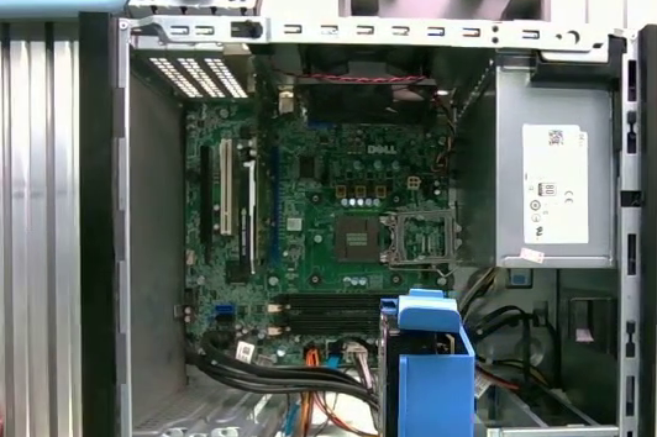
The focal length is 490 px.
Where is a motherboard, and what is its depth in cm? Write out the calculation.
Pixel: (314, 221)
Endpoints: (185, 228), (454, 230)
Span in pixels = sqrt((454 - 185)^2 + (230 - 228)^2) = 269 px
True span: about 24.5 cm
Depth = focal length * true span / span in pixels = 490 * 24.5 / 269 = 44.6 cm
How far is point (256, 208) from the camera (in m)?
0.380
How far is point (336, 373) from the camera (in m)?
0.398
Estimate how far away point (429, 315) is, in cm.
13.2
